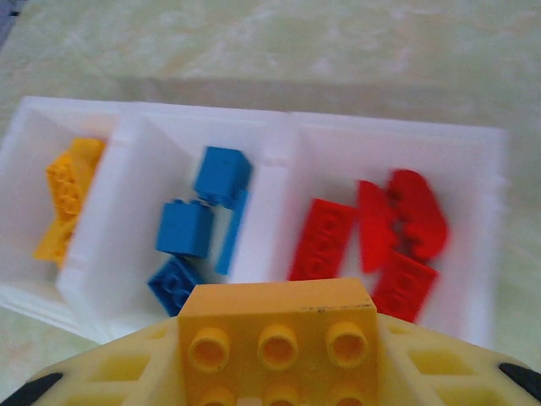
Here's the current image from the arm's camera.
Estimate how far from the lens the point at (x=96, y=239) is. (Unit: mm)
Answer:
Maybe 221 mm.
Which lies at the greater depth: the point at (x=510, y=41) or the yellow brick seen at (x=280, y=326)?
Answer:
The point at (x=510, y=41) lies farther out.
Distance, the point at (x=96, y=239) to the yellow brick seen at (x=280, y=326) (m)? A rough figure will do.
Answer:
It comes to 0.19 m.
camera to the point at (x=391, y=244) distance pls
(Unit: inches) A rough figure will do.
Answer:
It's 8 in away.
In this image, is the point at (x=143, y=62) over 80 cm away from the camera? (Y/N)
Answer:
N.
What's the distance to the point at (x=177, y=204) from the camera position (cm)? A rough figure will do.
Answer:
Approximately 26 cm.
